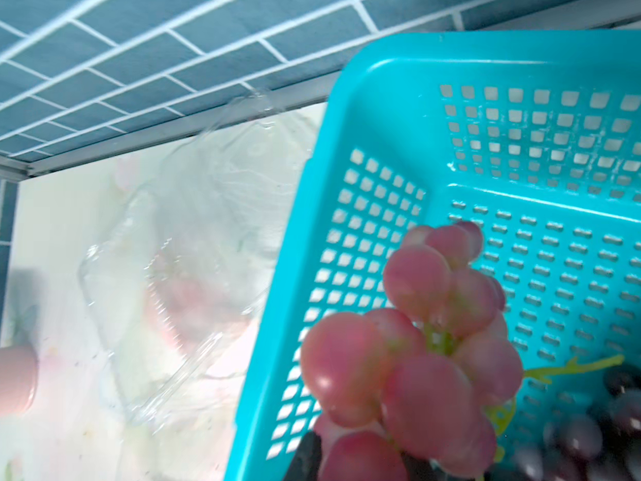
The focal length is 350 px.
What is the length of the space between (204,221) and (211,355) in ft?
0.42

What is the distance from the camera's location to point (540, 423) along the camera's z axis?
0.642 feet

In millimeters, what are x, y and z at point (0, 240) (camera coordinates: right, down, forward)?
(-554, 1, 654)

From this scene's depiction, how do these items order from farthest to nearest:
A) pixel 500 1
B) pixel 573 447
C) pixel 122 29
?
pixel 122 29 > pixel 500 1 > pixel 573 447

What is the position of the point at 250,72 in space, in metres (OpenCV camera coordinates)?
(-0.065, -0.150, 0.341)

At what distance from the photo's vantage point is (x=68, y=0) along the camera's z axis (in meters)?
0.27

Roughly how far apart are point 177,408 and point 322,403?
34.4cm

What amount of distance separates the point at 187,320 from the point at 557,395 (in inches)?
13.04

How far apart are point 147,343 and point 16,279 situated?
1.153 ft

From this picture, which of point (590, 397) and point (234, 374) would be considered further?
point (234, 374)

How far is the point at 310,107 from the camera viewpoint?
0.33m

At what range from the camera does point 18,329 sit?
57.2 cm

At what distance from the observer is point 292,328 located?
176mm

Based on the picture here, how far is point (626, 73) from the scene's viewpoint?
0.392 ft

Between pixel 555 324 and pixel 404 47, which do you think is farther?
pixel 555 324

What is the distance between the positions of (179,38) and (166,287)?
0.23 m

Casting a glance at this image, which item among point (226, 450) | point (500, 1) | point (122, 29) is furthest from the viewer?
point (226, 450)

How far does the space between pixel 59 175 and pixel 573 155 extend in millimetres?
654

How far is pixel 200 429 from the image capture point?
0.35 metres

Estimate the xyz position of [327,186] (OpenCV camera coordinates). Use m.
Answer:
(0.004, -0.024, 0.172)

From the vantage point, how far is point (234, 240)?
0.35 meters

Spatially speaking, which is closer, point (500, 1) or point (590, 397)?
point (590, 397)

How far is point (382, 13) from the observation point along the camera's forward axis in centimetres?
25.8
